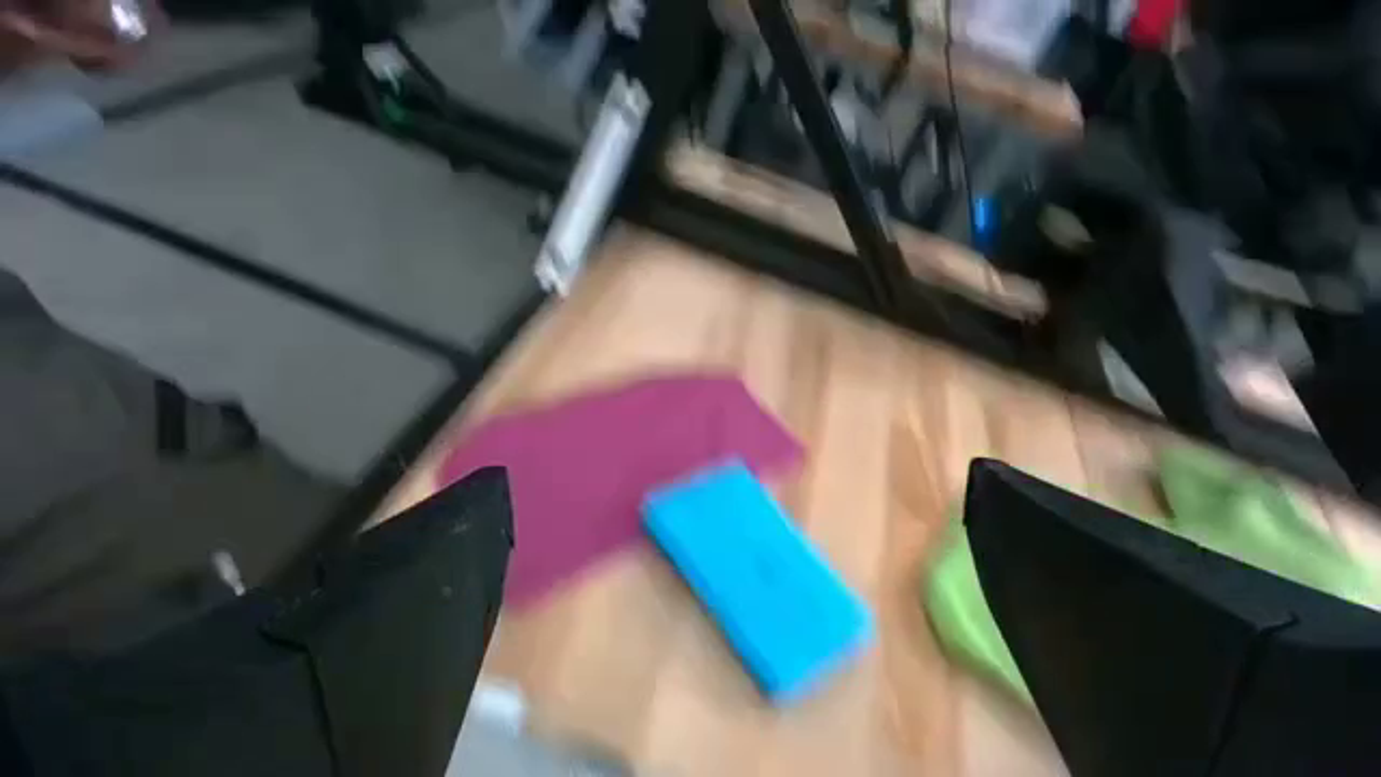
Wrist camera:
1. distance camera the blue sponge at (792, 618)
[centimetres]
roughly 30.8cm
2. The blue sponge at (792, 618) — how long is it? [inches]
roughly 4.2in
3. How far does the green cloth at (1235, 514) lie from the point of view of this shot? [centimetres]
roughly 42.3cm
